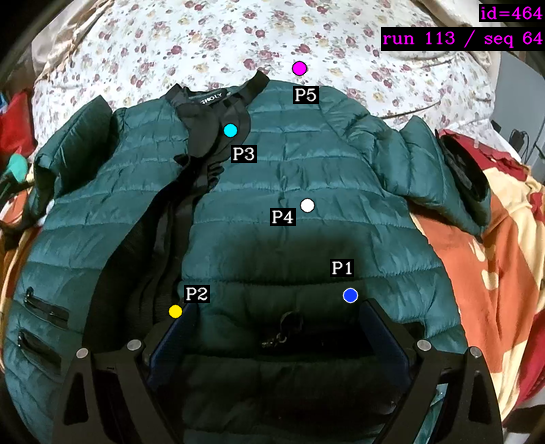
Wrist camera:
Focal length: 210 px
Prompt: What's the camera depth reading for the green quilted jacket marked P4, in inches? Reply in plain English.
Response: The green quilted jacket marked P4 has a depth from the camera of 6.3 in.

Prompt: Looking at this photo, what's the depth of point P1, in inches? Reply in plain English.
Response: The estimated depth of point P1 from the camera is 4.4 in.

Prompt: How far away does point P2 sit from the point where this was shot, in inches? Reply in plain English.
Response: The depth of point P2 is 3.6 in.

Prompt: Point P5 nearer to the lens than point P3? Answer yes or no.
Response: No.

